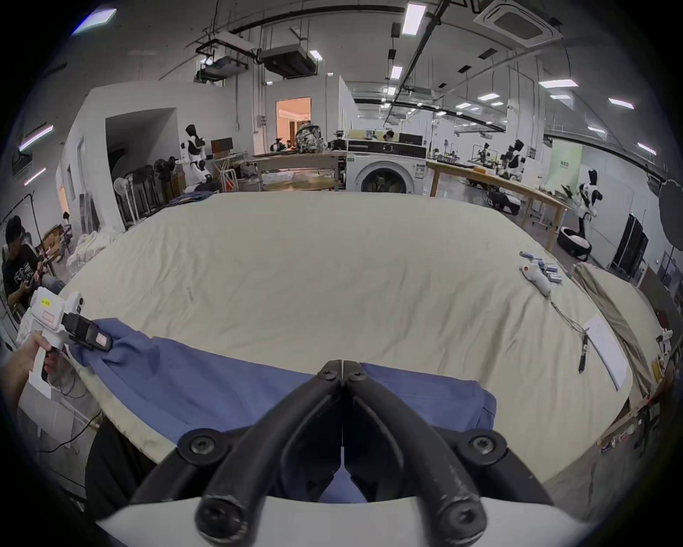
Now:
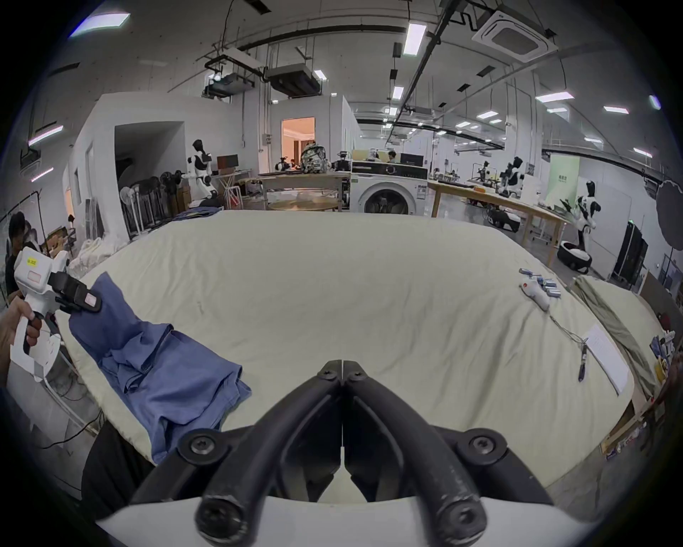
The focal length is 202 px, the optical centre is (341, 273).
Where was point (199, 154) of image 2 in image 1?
[192, 139]
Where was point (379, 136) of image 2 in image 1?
[377, 116]
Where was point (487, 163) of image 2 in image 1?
[487, 145]
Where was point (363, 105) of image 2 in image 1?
[361, 84]
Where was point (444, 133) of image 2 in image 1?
[444, 113]
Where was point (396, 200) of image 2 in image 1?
[393, 179]
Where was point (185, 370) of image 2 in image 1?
[176, 358]
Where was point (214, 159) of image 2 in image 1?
[208, 143]
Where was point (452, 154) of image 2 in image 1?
[452, 135]
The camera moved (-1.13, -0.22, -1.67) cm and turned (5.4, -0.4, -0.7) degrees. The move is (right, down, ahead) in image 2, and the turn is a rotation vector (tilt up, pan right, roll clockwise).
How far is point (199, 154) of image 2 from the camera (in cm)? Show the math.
Match in image 1: (192, 139)
Lens distortion: too large to triangulate
Estimated depth ≈ 268.1 cm
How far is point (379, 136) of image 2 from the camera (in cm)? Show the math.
Match in image 1: (377, 116)
Lens distortion: too large to triangulate
Estimated depth ≈ 673.7 cm
